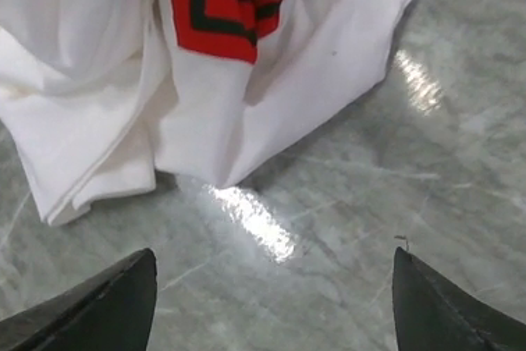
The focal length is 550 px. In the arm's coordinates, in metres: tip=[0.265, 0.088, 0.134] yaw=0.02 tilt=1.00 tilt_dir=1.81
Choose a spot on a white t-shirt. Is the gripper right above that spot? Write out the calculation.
White t-shirt: pixel (71, 75)
Going straight down, the gripper lands at: (366, 256)
Offset right in the picture ≈ -0.130 m
Offset up in the picture ≈ 0.088 m
Picture right, in the arm's axes = (cos(yaw), sin(yaw)) = (cos(0.02), sin(0.02)) = (1.000, 0.020)
Picture up, in the arm's axes = (-sin(yaw), cos(yaw)) = (-0.020, 1.000)
Move = offset right * picture right + offset up * picture up = -0.130 * (1.000, 0.020) + 0.088 * (-0.020, 1.000) = (-0.132, 0.085) m
Target = tip + move = (0.265, 0.088) + (-0.132, 0.085) = (0.133, 0.173) m
Length of the move = sqrt((-0.132)^2 + 0.085^2) = 0.157 m
Lined up (within 0.02 m)? 0.157 >= 0.02, so no
